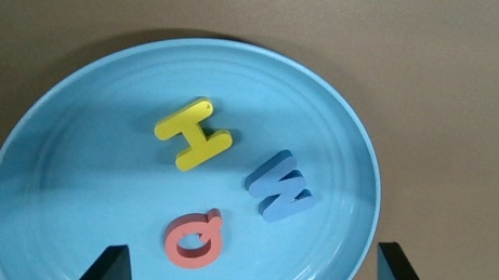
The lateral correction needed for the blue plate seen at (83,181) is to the left.
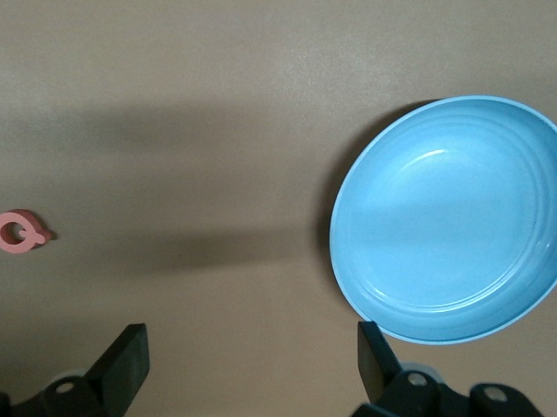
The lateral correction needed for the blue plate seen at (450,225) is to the right.
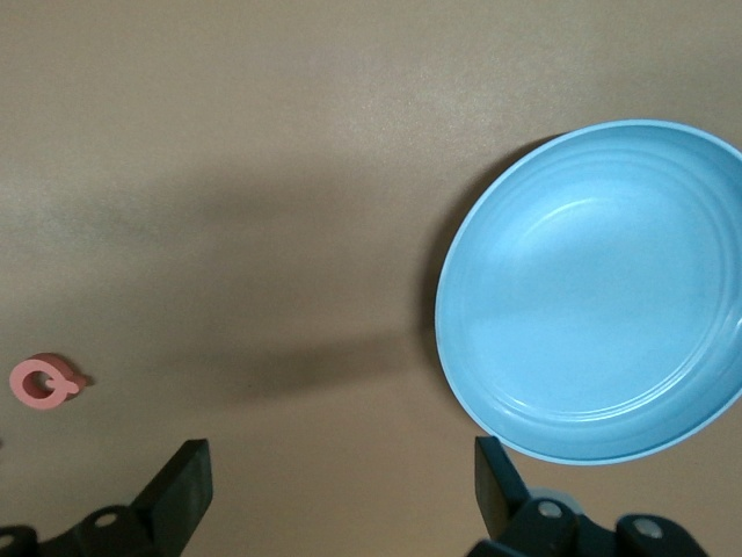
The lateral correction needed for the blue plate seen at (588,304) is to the right.
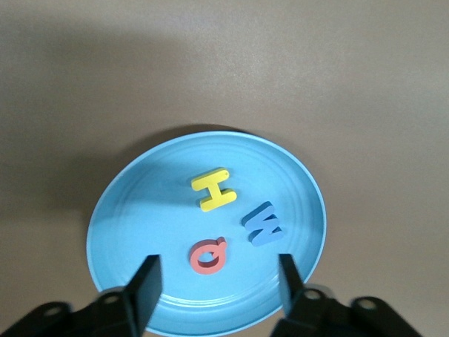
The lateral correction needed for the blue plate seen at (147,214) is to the left.
